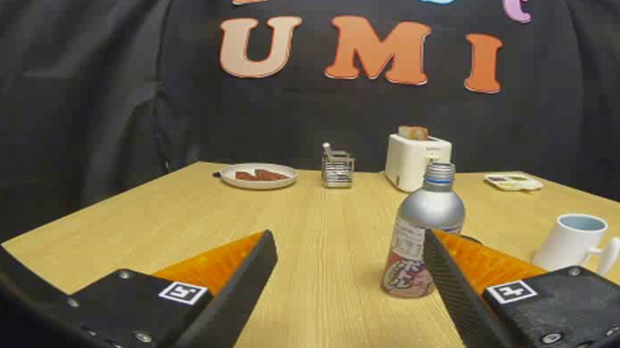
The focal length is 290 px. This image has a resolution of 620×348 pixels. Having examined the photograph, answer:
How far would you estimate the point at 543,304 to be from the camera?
5.6 centimetres

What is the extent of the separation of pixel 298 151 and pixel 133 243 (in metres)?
0.677

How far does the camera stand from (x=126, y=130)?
838mm

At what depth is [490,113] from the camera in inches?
31.50

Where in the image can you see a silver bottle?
(420, 230)

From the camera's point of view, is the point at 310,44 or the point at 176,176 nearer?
the point at 176,176

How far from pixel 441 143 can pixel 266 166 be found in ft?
1.521

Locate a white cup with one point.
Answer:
(578,240)

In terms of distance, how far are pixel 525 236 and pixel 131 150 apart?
1.096 metres

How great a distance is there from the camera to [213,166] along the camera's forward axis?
83.5cm

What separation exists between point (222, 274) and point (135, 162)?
973mm

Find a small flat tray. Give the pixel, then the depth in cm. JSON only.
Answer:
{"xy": [513, 182], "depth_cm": 63.3}

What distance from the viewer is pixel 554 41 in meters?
0.673

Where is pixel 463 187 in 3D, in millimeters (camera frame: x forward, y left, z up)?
(668, -387, -50)

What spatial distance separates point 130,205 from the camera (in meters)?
0.438

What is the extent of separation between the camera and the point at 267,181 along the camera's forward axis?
0.682 meters

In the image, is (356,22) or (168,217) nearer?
(168,217)

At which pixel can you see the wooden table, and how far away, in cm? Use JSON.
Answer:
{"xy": [317, 300], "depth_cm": 25.4}

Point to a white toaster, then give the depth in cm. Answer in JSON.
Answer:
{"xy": [416, 160], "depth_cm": 60.9}

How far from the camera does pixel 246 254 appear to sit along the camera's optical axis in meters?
0.128

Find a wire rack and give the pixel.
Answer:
[338,168]

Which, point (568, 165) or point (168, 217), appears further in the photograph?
point (568, 165)

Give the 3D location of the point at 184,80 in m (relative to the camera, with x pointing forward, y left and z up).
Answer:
(0.920, 0.458, 0.365)
